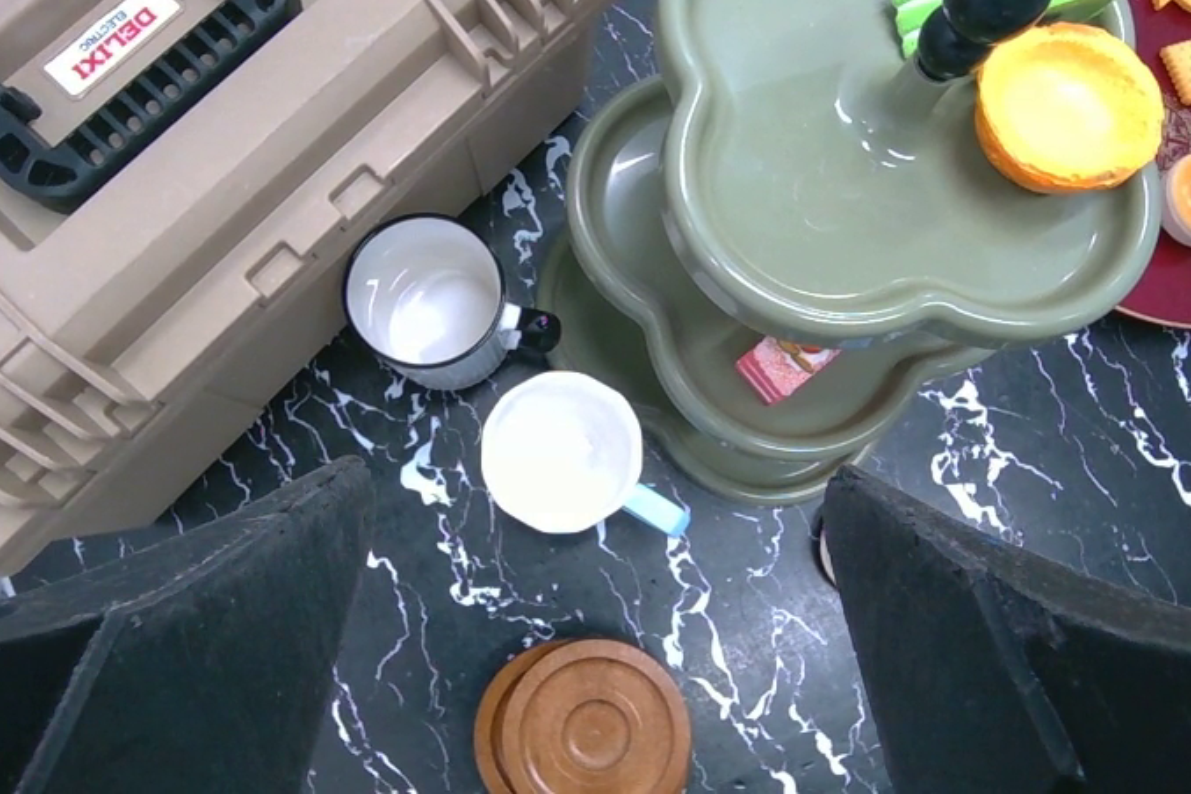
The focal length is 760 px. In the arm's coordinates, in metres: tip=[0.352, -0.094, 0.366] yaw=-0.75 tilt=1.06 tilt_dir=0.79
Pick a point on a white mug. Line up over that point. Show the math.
White mug: pixel (438, 320)
Spot straight below the gripper: (570, 498)
Gap right in the image ≈ -0.080 m
Gap up in the image ≈ 0.106 m
Image right, in the arm's axes = (cos(yaw), sin(yaw)) = (cos(-0.75), sin(-0.75)) = (0.732, -0.682)
Image up, in the arm's axes = (-sin(yaw), cos(yaw)) = (0.682, 0.732)
Move = gap right * image right + gap up * image up = -0.080 * (0.732, -0.682) + 0.106 * (0.682, 0.732) = (0.014, 0.132) m
Target = tip + move = (0.352, -0.094) + (0.014, 0.132) = (0.366, 0.038) m
Length of the move = sqrt(0.014^2 + 0.132^2) = 0.133 m
Lined up to begin with (within 0.02 m)? 0.133 >= 0.02, so no
